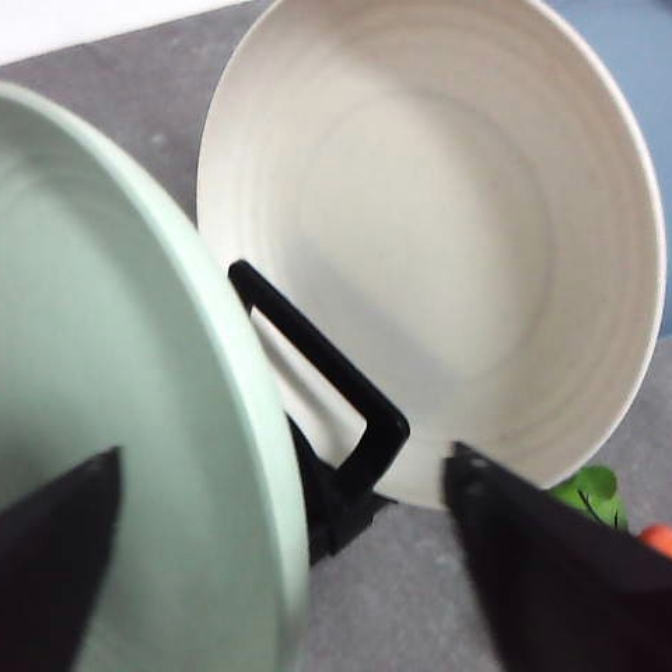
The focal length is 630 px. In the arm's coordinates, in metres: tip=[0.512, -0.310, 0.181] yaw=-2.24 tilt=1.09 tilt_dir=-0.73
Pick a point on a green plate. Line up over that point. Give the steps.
Green plate: pixel (67, 322)
Going straight down, the gripper lands at: (284, 465)
Offset right in the picture ≈ -0.063 m
Offset up in the picture ≈ 0.065 m
Picture right, in the arm's axes = (cos(yaw), sin(yaw)) = (cos(-2.24), sin(-2.24)) = (-0.620, -0.784)
Picture up, in the arm's axes = (-sin(yaw), cos(yaw)) = (0.784, -0.620)
Move = offset right × picture right + offset up × picture up = -0.063 × (-0.620, -0.784) + 0.065 × (0.784, -0.620) = (0.090, 0.009) m
Goal = tip + move = (0.512, -0.310) + (0.090, 0.009) = (0.602, -0.301) m
Length of the move = √(0.090² + 0.009²) = 0.090 m
Lined up before moving (within 0.02 m)? 0.090 ≥ 0.02, so no
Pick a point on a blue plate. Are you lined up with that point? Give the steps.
Blue plate: pixel (658, 45)
Going straight down, the gripper lands at: (284, 465)
Offset right in the picture ≈ 0.185 m
Offset up in the picture ≈ 0.243 m
Picture right, in the arm's axes = (cos(yaw), sin(yaw)) = (cos(-2.24), sin(-2.24)) = (-0.620, -0.784)
Picture up, in the arm's axes = (-sin(yaw), cos(yaw)) = (0.784, -0.620)
Move = offset right × picture right + offset up × picture up = 0.185 × (-0.620, -0.784) + 0.243 × (0.784, -0.620) = (0.076, -0.296) m
Goal = tip + move = (0.512, -0.310) + (0.076, -0.296) = (0.588, -0.606) m
Length of the move = √(0.076² + (-0.296)²) = 0.306 m
Lined up (within 0.02 m)? 0.306 ≥ 0.02, so no
